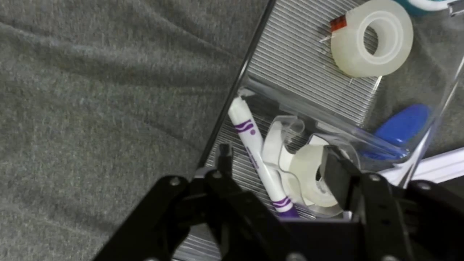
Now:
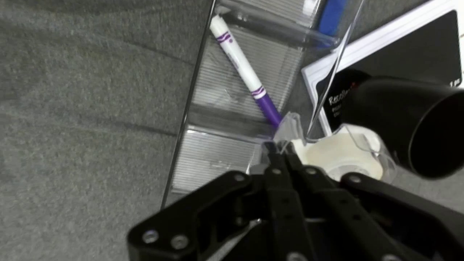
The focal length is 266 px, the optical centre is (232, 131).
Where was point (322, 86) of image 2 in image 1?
hidden
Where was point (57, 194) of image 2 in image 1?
out of view
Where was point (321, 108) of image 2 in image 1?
hidden
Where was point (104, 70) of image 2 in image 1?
[108, 153]
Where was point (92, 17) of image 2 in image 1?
[114, 86]
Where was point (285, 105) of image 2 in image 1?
hidden
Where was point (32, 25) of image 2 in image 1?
[34, 82]
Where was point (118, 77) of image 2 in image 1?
[124, 164]
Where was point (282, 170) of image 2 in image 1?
on the gripper
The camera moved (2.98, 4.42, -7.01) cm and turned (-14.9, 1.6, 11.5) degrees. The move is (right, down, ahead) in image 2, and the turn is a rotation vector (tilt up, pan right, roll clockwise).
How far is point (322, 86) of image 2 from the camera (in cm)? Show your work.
Match in image 1: hidden, so can't triangulate
Depth ≈ 31.0 cm
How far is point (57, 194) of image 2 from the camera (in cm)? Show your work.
Match in image 1: out of view, so can't triangulate
Depth ≈ 29.7 cm
